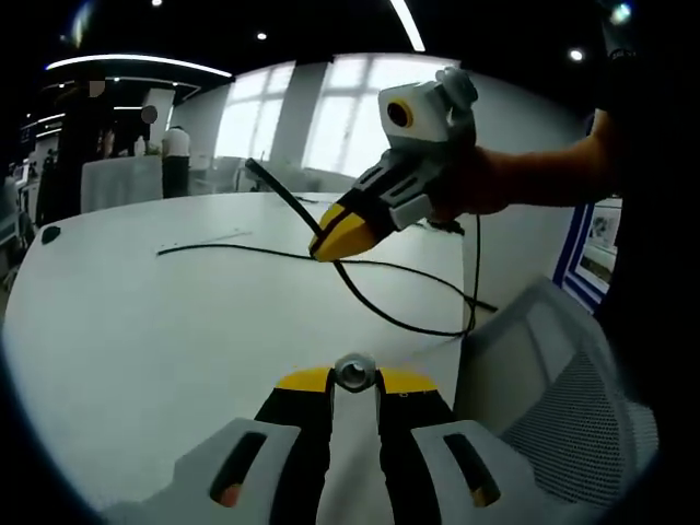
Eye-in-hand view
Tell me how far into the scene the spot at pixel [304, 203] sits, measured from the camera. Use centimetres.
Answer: 122.0 centimetres.
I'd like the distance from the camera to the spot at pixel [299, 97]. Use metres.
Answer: 2.775 metres.
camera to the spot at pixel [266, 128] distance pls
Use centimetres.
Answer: 317.4 centimetres.
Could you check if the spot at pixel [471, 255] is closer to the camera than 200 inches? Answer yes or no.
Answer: Yes.
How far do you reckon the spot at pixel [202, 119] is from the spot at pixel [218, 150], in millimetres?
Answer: 1426 millimetres.
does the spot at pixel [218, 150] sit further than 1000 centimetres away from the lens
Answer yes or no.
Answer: No.
